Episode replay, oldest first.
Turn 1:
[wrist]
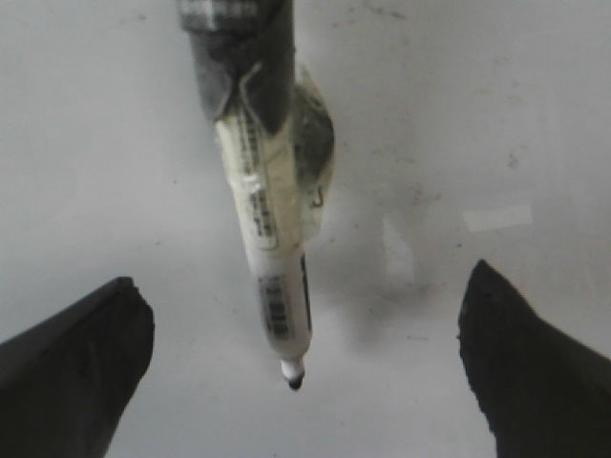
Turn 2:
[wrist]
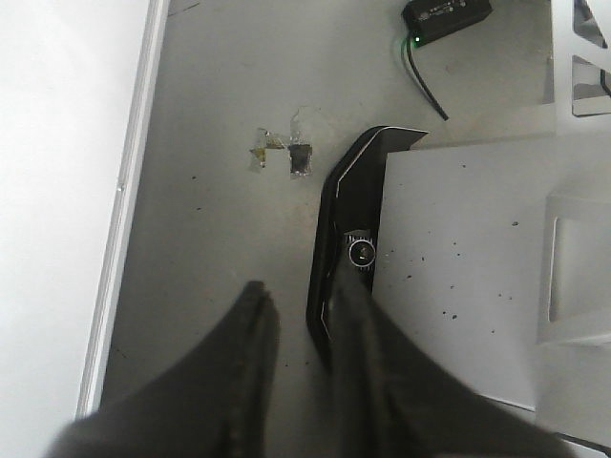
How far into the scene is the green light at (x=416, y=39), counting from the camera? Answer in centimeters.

108.5cm from the camera.

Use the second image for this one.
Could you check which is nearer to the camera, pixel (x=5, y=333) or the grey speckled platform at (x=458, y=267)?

The closer one is pixel (x=5, y=333).

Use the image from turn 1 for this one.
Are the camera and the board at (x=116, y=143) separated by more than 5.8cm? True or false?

True.

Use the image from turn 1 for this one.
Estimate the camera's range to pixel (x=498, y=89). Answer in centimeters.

Somewhere near 12.4cm.

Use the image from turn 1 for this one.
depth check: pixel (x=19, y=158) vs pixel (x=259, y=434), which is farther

Pixel (x=259, y=434) is more distant.

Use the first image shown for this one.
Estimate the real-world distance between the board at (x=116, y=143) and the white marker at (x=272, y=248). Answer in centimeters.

I get 5.1cm.

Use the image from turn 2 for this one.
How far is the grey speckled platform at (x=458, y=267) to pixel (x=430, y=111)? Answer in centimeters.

The distance is about 54.4cm.

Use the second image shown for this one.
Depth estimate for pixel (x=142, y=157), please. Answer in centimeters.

I'd estimate 35.0cm.

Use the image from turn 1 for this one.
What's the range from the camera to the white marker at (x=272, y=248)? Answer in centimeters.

Estimated at 11.6cm.

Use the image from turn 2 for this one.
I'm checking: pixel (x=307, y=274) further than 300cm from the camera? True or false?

False.

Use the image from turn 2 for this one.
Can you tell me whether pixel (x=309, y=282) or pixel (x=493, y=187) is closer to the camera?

Closer: pixel (x=493, y=187)

